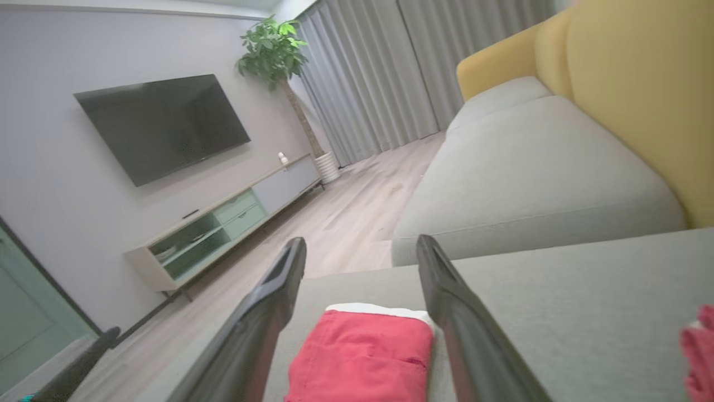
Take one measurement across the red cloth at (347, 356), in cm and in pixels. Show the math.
True size ~ 14.6 cm
Opposite edges: (296, 356), (429, 356)
Apparent size = 429 - 296 = 133 px
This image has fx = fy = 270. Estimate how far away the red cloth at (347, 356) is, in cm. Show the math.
Distance = focal length * true size / apparent size = 270 * 14.6 / 133 = 29.6 cm
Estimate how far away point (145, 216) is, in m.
2.089
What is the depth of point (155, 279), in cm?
196.0
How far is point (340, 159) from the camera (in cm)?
438.0
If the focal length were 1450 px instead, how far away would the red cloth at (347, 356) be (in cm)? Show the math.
Distance = focal length * true size / apparent size = 1450 * 14.6 / 133 = 159.2 cm
